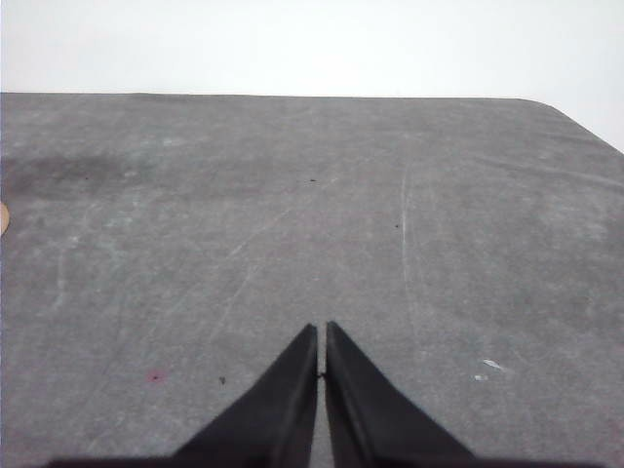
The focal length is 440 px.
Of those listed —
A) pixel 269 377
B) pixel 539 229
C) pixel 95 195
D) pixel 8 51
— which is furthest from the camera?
pixel 8 51

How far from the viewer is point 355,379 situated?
9.2 cm

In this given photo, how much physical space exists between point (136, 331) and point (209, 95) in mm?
497

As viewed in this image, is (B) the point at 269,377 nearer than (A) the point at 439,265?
Yes

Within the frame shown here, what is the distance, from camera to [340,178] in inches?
18.04

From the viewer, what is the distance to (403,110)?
64.8 centimetres

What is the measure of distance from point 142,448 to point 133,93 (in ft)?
1.961

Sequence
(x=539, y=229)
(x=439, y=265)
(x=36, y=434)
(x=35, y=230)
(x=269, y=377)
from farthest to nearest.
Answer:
(x=539, y=229) → (x=35, y=230) → (x=439, y=265) → (x=36, y=434) → (x=269, y=377)

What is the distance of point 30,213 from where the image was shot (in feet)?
1.263

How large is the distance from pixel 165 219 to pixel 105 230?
0.153 ft

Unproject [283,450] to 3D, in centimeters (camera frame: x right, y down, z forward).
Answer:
(-0.6, 3.4, 7.0)

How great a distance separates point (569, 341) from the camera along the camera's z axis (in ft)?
0.911

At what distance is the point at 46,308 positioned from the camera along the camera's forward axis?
0.288m

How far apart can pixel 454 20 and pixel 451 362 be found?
1.832ft

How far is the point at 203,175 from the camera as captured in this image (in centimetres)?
45.5

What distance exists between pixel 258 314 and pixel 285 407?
0.212 meters

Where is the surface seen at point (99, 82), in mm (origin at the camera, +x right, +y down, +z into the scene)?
(-333, -227, 670)

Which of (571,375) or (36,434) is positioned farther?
(571,375)

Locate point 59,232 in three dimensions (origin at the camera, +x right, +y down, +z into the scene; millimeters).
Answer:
(-212, 0, 361)

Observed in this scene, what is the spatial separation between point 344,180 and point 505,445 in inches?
11.47

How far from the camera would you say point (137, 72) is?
66.6 cm

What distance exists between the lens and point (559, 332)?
0.284 m
